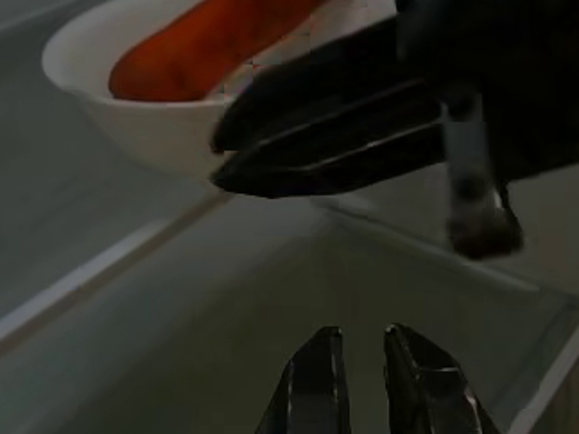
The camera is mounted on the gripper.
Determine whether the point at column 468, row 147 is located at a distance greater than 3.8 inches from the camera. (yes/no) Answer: Yes.
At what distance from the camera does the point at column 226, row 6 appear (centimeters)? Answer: ~33.0 centimeters.
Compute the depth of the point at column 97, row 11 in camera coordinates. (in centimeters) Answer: ~35.8 centimeters.
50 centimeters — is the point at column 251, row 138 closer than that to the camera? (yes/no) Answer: Yes.
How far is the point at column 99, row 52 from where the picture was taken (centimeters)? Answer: ~35.0 centimeters.
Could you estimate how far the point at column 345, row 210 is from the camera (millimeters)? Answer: ~646 millimeters.
